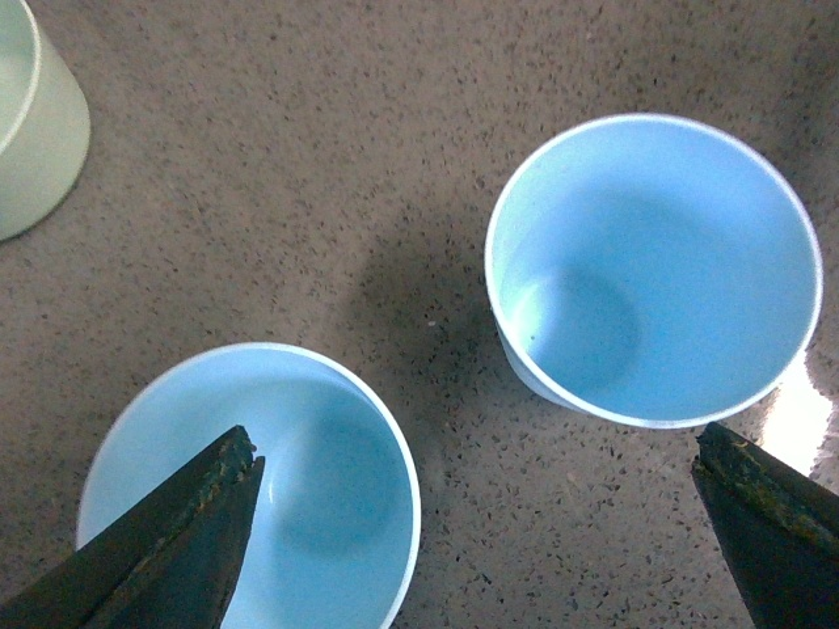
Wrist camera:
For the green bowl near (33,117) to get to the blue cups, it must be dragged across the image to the right.
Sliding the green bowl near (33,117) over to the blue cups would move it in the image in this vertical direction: down.
